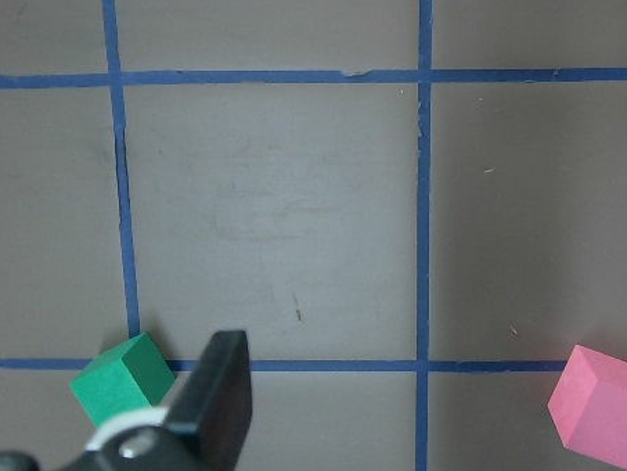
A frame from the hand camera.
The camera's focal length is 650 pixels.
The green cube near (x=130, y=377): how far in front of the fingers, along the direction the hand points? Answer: approximately 0.290 m
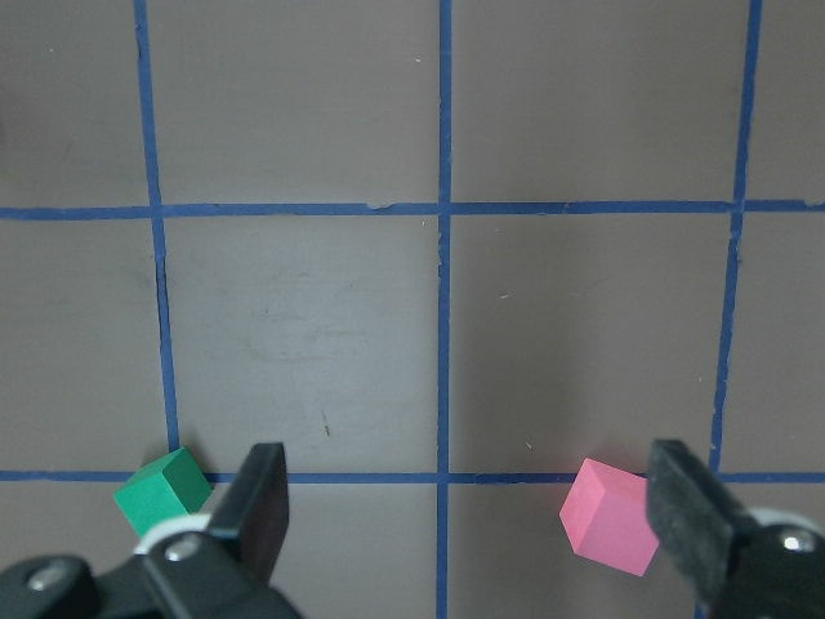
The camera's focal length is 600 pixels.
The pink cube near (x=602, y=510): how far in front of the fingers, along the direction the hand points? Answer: approximately 0.281 m
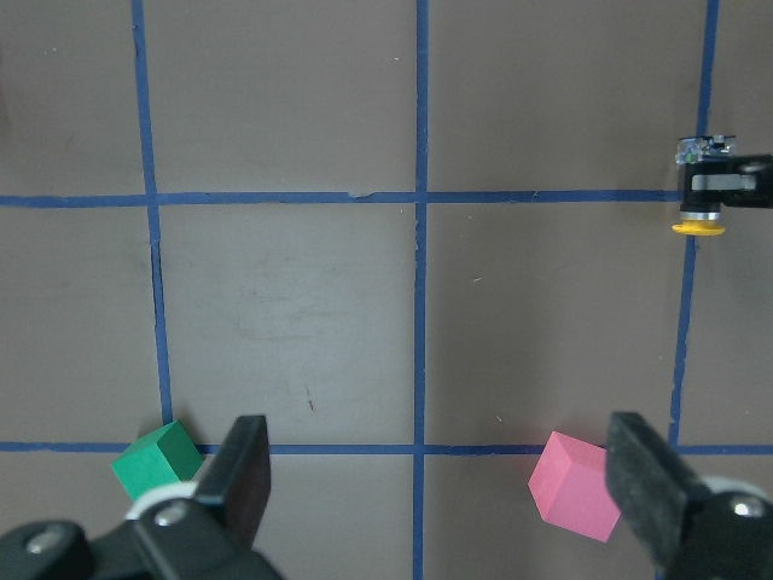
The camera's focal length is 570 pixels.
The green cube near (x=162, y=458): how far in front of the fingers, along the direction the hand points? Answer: approximately 0.289 m
